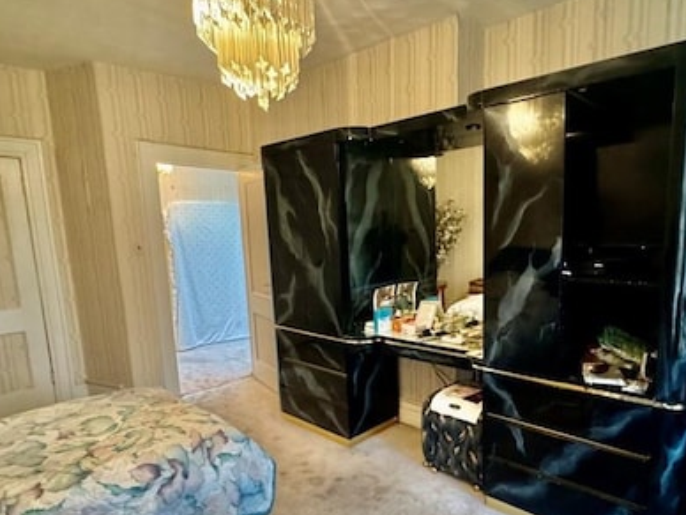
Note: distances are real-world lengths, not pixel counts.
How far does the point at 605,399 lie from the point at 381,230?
1716 mm

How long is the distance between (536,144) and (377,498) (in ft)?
6.39

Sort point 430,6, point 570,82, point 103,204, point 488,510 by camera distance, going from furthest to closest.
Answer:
point 103,204, point 430,6, point 488,510, point 570,82

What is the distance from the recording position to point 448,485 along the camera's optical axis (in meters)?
2.41

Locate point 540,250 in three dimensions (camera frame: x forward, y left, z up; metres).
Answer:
(1.93, -0.88, 0.02)

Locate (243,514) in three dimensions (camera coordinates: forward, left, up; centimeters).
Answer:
(186, 40, -107)

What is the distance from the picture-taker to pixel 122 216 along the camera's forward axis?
368 centimetres

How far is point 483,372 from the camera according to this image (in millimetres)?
2159

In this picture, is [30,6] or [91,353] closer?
[30,6]

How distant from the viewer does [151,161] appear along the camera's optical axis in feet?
12.5

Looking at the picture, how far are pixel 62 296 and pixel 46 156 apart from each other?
1071mm

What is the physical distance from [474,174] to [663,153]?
43.6 inches

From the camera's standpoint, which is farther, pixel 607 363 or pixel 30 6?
pixel 30 6

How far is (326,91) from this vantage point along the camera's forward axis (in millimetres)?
3599

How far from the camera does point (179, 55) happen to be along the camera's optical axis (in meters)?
3.50

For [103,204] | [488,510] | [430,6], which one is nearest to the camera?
[488,510]

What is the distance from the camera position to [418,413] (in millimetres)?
3171

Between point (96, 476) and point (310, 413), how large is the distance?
1.77 m

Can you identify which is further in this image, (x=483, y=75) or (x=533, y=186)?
(x=483, y=75)

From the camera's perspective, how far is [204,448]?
1.84 m

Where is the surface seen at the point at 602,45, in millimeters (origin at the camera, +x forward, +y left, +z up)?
(2367, -1372, 1098)

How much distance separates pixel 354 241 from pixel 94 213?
210 centimetres

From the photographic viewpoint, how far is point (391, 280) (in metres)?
3.10
